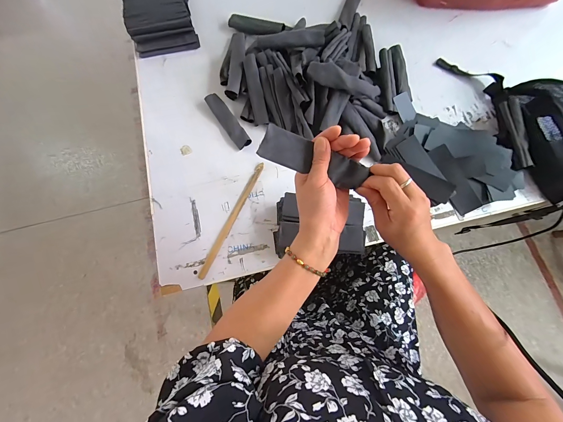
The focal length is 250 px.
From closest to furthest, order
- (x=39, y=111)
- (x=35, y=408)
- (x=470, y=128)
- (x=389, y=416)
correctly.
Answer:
(x=389, y=416) < (x=470, y=128) < (x=35, y=408) < (x=39, y=111)

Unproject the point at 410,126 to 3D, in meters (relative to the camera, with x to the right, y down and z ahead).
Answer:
(0.286, -0.187, 0.565)

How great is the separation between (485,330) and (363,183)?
237 mm

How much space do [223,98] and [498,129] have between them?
2.095 feet

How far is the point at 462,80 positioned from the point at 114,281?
1.591 meters

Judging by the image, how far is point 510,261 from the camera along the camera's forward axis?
4.131 feet

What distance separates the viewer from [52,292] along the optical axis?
49.92 inches

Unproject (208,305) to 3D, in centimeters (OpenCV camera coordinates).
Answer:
(-35.2, 45.8, 123.4)

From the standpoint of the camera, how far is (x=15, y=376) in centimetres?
119.6

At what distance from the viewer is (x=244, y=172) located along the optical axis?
0.563m

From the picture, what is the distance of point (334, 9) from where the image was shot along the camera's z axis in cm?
67.1

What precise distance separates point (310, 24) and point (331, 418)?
80.2 centimetres

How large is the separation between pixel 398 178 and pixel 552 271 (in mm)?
1575

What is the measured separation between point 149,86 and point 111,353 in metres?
1.200

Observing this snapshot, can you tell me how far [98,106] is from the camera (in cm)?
177.3

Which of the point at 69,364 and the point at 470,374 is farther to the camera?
the point at 69,364

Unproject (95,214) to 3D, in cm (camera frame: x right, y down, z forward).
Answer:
(-103.8, 1.9, 142.6)

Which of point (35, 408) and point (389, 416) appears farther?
point (35, 408)

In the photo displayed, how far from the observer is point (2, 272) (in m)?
1.341

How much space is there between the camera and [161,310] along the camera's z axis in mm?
1210

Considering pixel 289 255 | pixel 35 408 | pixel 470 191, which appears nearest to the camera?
pixel 289 255

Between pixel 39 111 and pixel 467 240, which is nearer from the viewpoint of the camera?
pixel 467 240

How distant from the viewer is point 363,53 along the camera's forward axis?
2.048 feet
